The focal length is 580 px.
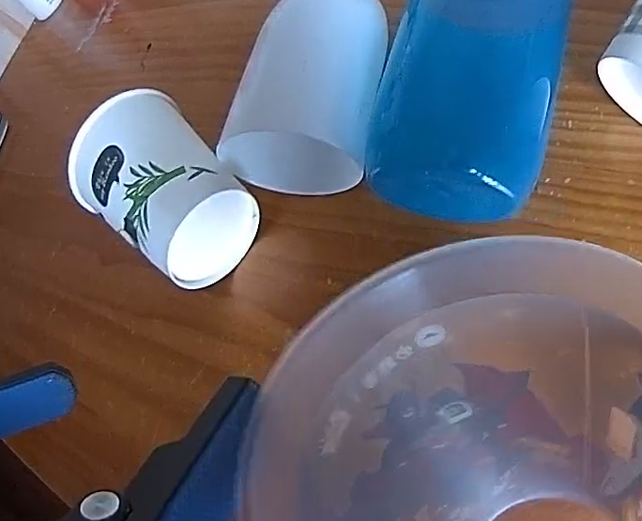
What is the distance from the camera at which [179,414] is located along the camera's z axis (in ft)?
0.88

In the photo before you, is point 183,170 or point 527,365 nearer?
point 527,365

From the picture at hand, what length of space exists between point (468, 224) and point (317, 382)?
0.439ft

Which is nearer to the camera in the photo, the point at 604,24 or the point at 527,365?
the point at 527,365

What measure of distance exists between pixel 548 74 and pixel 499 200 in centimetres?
5.2

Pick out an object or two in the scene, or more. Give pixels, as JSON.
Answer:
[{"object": "clear plastic cup", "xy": [503, 480]}]

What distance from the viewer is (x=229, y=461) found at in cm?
10.1

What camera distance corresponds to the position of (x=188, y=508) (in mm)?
86

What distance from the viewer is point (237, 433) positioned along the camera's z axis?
105 millimetres

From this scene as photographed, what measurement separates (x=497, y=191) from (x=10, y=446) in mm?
340

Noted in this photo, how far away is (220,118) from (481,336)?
0.823 ft

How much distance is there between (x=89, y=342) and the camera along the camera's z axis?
317 millimetres

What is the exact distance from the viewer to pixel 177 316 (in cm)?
28.8

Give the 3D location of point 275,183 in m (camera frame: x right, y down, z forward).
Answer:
(-0.022, -0.035, 0.268)

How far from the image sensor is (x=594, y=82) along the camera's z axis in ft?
0.72

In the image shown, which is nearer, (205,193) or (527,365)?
(527,365)

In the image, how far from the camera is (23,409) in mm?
171

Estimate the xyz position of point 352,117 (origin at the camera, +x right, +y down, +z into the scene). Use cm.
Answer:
(1.2, -5.7, 22.8)
